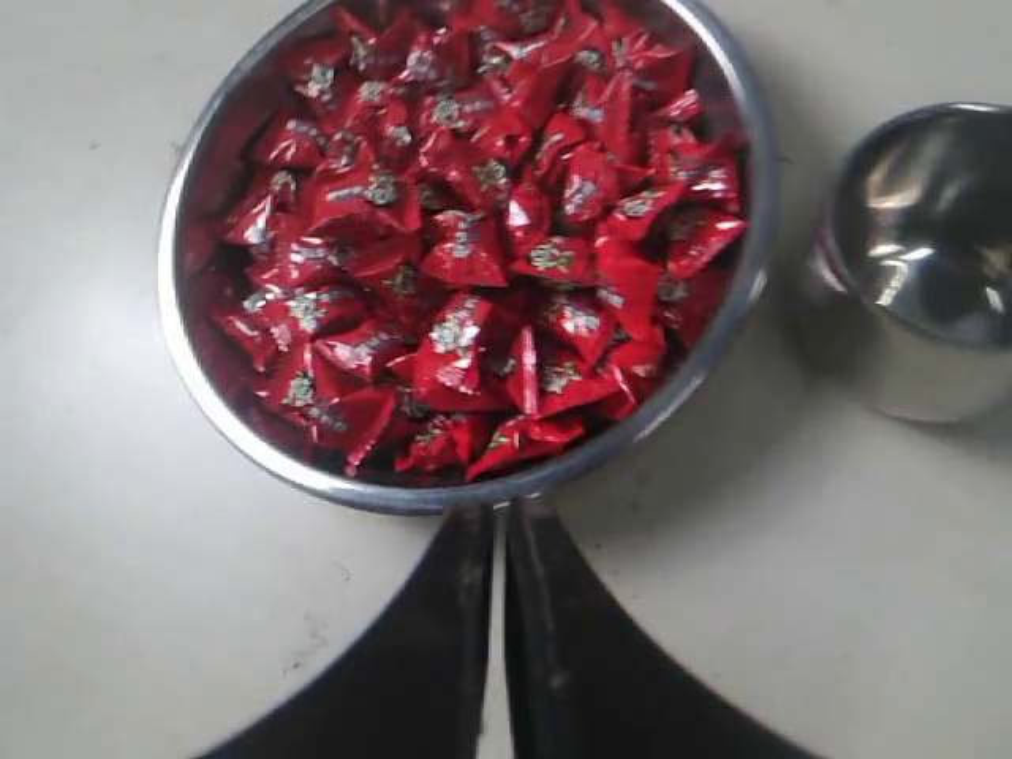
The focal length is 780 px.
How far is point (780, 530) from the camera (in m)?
0.25
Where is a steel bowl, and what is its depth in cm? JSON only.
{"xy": [209, 173], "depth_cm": 32.4}
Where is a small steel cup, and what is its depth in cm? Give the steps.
Position in the image: (905, 283)
Endpoints: (902, 116), (902, 416)
Span in the image = 416 − 116 = 300 px
Physical span ≈ 8.8 cm
Depth = focal length × physical span ÷ span in the image = 780 × 8.8 ÷ 300 = 22.9 cm
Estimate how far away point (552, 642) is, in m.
0.08
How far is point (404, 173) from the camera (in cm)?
31.2
